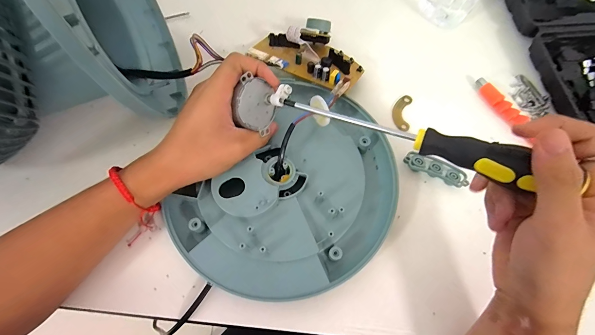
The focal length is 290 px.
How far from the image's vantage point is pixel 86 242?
256 millimetres

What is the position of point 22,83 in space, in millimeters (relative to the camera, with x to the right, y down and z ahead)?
(-251, -76, 273)

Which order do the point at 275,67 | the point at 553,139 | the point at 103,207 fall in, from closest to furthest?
the point at 553,139 < the point at 103,207 < the point at 275,67

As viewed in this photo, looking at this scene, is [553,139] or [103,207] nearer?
[553,139]

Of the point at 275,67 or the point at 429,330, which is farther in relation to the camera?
the point at 275,67

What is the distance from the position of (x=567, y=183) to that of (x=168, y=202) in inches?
12.75

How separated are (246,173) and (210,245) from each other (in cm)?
7.8

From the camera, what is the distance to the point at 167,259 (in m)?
0.301

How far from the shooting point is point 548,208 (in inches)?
6.92

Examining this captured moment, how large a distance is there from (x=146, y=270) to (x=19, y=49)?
0.763 feet

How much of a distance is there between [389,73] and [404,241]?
0.219 m

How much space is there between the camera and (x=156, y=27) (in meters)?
0.393

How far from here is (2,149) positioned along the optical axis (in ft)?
0.920

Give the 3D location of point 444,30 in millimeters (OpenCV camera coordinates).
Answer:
(208, -193, 413)

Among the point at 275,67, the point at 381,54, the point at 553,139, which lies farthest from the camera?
the point at 381,54

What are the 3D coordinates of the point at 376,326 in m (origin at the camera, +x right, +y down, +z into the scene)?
(0.075, 0.151, 0.274)

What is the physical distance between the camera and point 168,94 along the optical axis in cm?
36.4

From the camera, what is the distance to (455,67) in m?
0.389

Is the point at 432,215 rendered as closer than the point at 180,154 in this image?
No

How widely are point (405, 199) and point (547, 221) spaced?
153 mm

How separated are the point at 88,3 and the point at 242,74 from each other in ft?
0.582

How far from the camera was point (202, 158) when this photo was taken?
266 mm

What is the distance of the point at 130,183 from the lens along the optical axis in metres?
0.257
